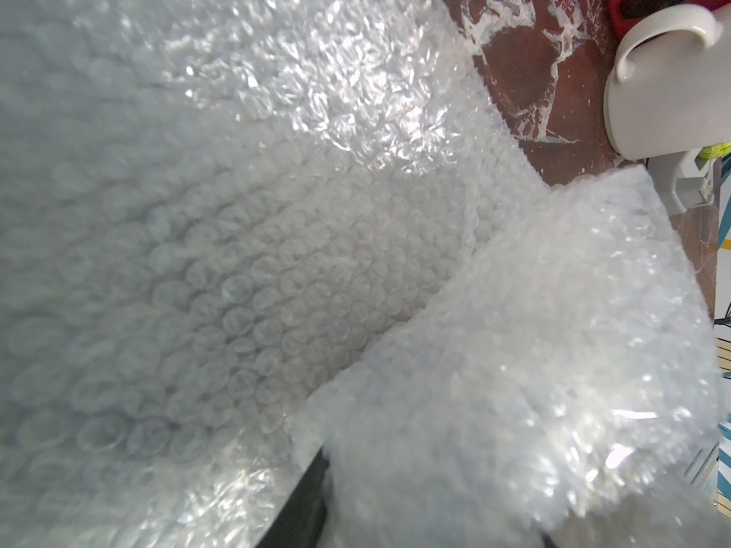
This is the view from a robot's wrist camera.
How far is it, along the gripper's heading, from the fingertips to the white mug at (688, 82)? No need to be exact.
=> 18 centimeters
In the left-right direction, how far is the white mug at (688, 82) from the fingers? No need to be exact.
=> 20 centimeters right
Which direction and how far sideways to align the fingertips with the bubble wrap at (241, 172)? No need to be exact.
=> 6 centimeters left
Up or down relative to the camera picture to get the arm pointing at the white mug at (688, 82)?
=> up
Along the approach direction, how far must the gripper still advance to reach the bubble wrap at (241, 172)? No need to be exact.
=> 5 centimeters
